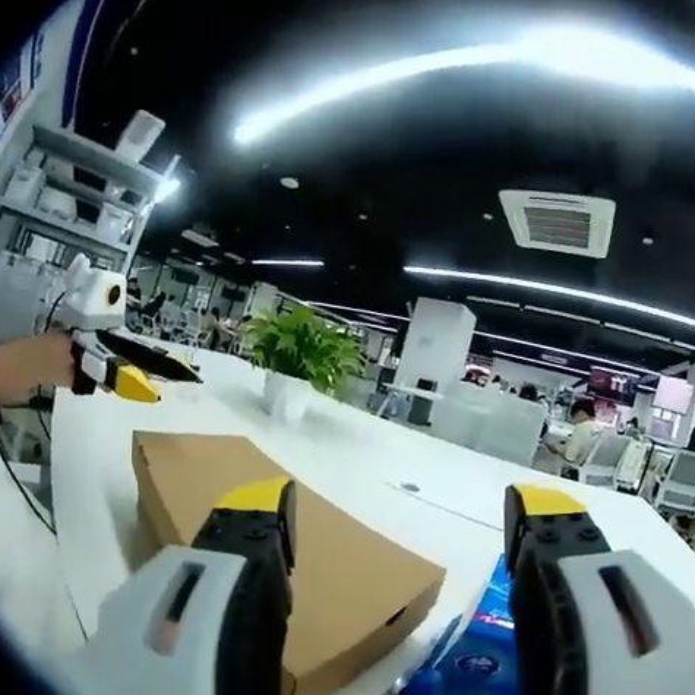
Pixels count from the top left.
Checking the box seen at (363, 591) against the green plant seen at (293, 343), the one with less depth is the box.
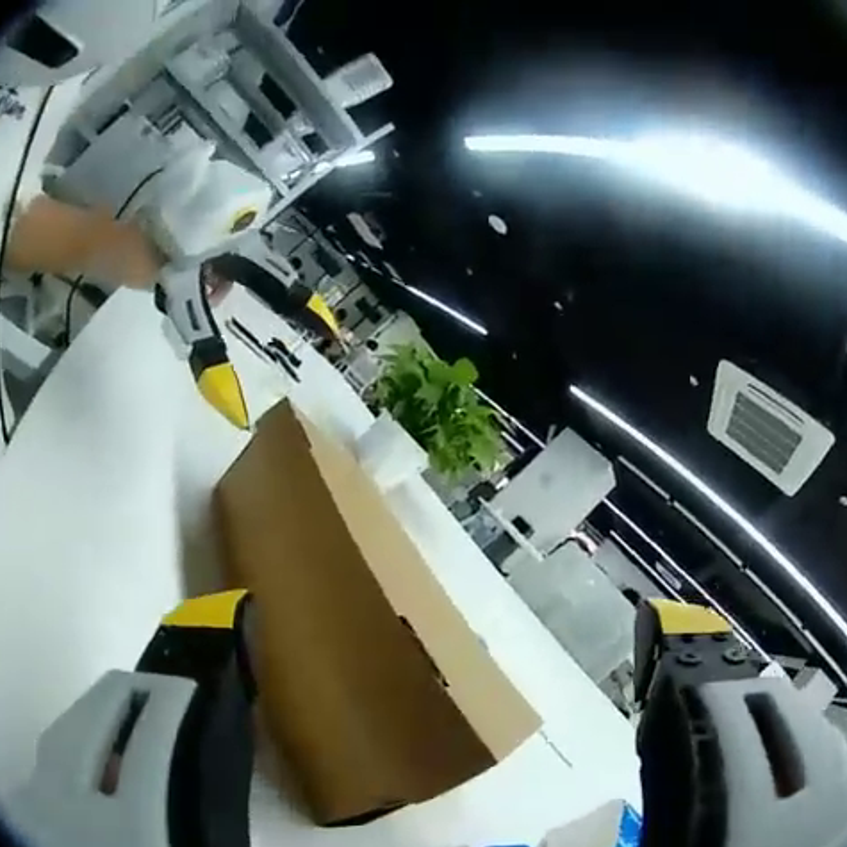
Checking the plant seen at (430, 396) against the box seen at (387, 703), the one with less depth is the box.
